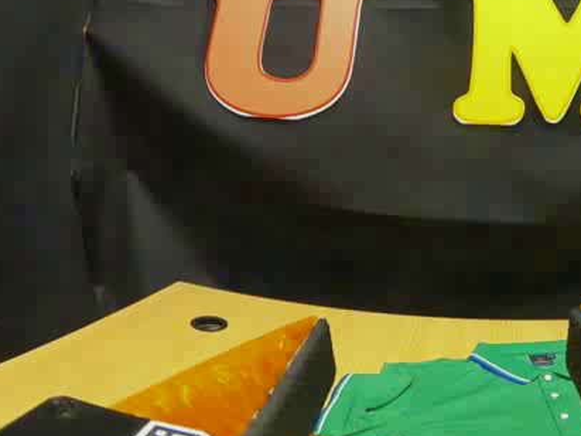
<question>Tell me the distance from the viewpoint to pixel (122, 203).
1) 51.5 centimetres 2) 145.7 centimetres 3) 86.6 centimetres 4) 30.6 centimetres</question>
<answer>3</answer>
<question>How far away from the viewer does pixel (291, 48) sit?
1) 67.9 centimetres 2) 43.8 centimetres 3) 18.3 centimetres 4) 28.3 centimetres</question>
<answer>1</answer>
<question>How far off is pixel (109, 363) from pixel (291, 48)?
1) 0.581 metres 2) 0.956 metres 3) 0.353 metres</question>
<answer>1</answer>
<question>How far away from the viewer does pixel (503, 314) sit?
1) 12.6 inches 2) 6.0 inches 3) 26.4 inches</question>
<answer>3</answer>
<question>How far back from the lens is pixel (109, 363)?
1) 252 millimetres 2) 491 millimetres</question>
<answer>2</answer>
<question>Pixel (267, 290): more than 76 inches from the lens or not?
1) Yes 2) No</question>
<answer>2</answer>
